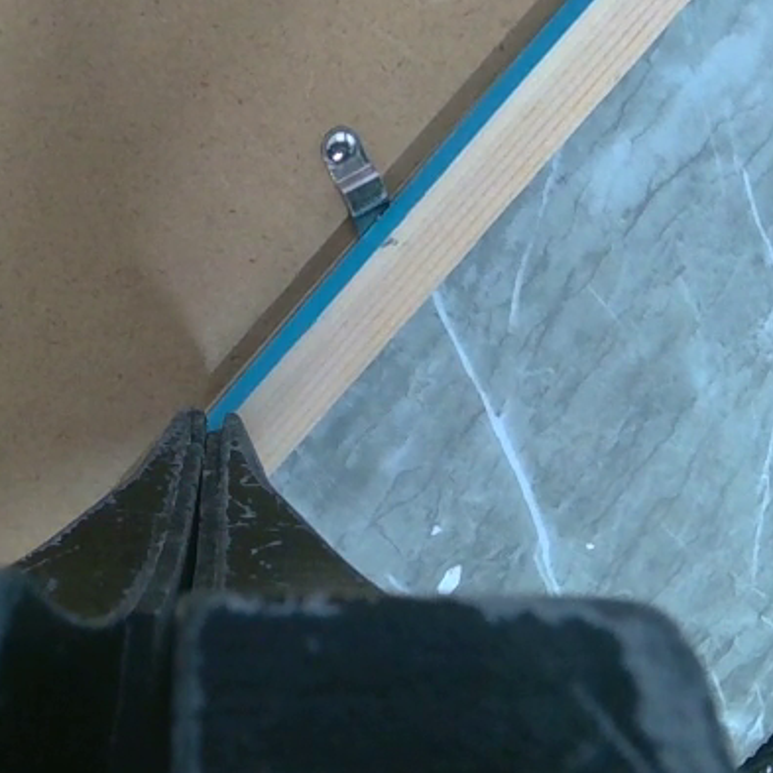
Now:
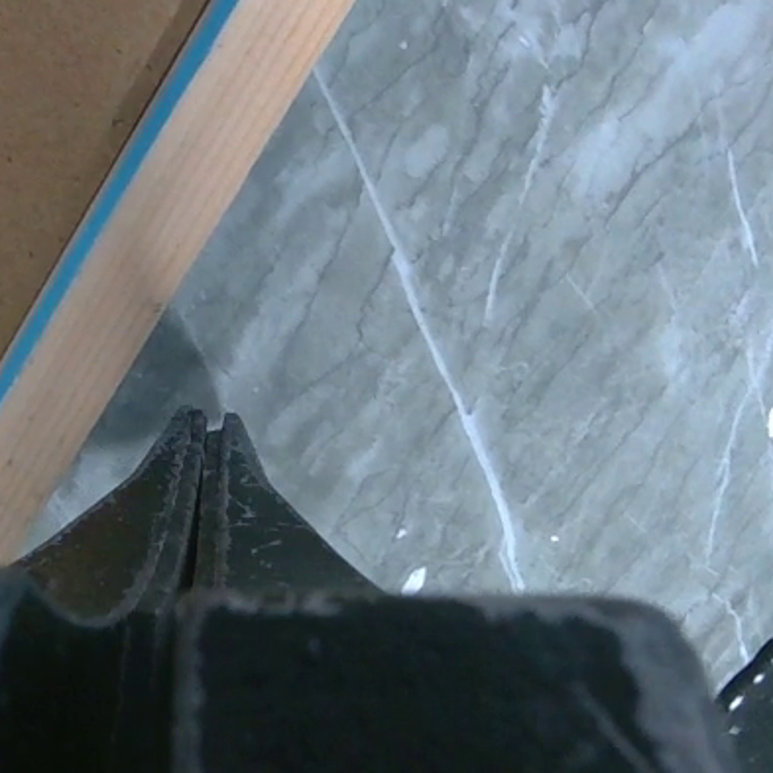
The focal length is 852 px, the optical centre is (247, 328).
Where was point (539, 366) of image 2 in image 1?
[566, 373]
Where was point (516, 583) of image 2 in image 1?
[552, 588]
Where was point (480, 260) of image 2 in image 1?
[503, 269]
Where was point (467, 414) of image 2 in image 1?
[495, 416]
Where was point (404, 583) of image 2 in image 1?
[439, 581]
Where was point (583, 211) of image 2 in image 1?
[601, 225]
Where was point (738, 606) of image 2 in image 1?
out of view
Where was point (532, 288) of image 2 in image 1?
[554, 297]
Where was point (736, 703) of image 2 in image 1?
out of view
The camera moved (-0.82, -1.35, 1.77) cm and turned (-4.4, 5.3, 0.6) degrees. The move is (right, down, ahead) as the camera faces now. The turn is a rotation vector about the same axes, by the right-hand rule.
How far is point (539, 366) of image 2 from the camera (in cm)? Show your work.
In image 1: (566, 373)
Lens distortion: small
With the camera's turn undone = (566, 373) rotated by (4.4, -5.3, -0.6) degrees = (479, 304)
Disparity in y = 304 − 366 = -62 px
Pixels from centre = 304 − 328 = -24 px
Depth = (focal length × move down − pixels from centre × move ahead) ÷ disparity = (852 × (-1.35) − (-24) × 1.77) ÷ (-62) = (-1150.2 − (-42.48)) ÷ (-62) = -1107.72 ÷ (-62) = 17.9 cm
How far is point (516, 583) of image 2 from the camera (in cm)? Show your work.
In image 1: (552, 588)
Lens distortion: small
With the camera's turn undone = (552, 588) rotated by (4.4, -5.3, -0.6) degrees = (463, 509)
Disparity in y = 509 − 583 = -74 px
Pixels from centre = 509 − 328 = 181 px
Depth = (focal length × move down − pixels from centre × move ahead) ÷ disparity = (852 × (-1.35) − 181 × 1.77) ÷ (-74) = (-1150.2 − 320.37) ÷ (-74) = -1470.57 ÷ (-74) = 19.9 cm
